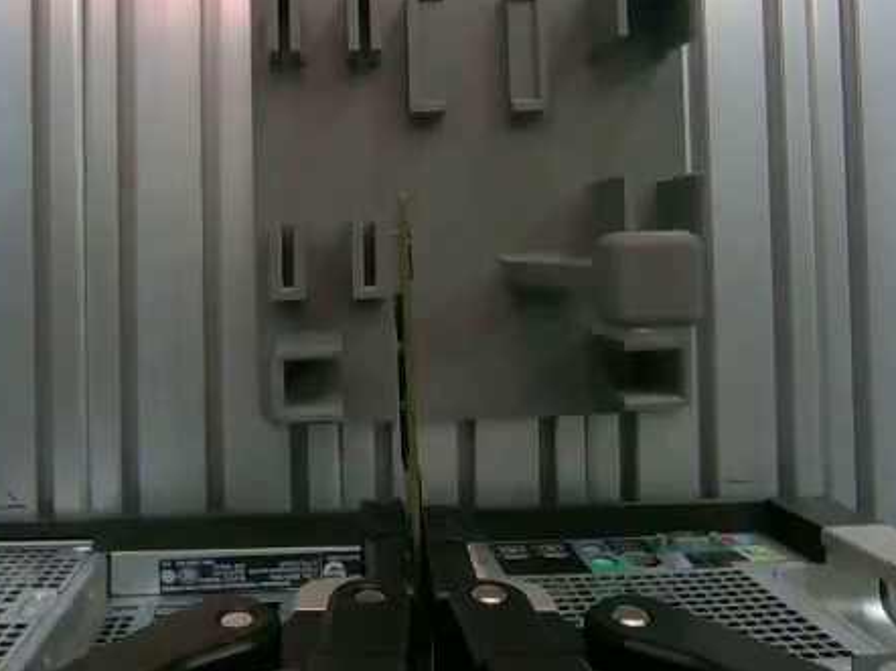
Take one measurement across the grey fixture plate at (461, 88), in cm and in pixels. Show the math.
Real size ≈ 18.8 cm
Edges: (255, 192), (653, 188)
Size in pixels = √((653 − 255)² + (192 − 188)²) = 398 px
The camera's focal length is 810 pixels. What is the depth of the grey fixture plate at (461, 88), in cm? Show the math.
Distance = focal length × real size / size in pixels = 810 × 18.8 / 398 = 38.3 cm
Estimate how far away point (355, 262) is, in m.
0.35
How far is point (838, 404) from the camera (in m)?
0.39
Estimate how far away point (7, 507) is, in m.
0.37
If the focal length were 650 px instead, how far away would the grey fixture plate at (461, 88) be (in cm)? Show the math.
Distance = focal length × real size / size in pixels = 650 × 18.8 / 398 = 30.7 cm
